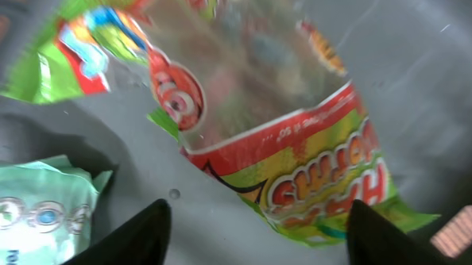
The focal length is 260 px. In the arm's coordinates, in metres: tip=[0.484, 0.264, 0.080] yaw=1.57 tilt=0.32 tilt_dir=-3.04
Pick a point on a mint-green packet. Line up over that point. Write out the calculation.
Mint-green packet: pixel (36, 210)
Going straight down, the gripper lands at: (256, 169)
Gap right in the image ≈ -0.104 m
Gap up in the image ≈ -0.012 m
Image right, in the arm's axes = (cos(yaw), sin(yaw)) = (cos(1.57), sin(1.57)) = (0.001, 1.000)
Image up, in the arm's axes = (-sin(yaw), cos(yaw)) = (-1.000, 0.001)
Move = gap right × image right + gap up × image up = -0.104 × (0.001, 1.000) + (-0.012) × (-1.000, 0.001) = (0.012, -0.104) m
New position = tip + move = (0.484, 0.264) + (0.012, -0.104) = (0.496, 0.160) m
Distance to move = √(0.012² + (-0.104)²) = 0.105 m
Lined up already (within 0.02 m)? 0.105 ≥ 0.02, so no
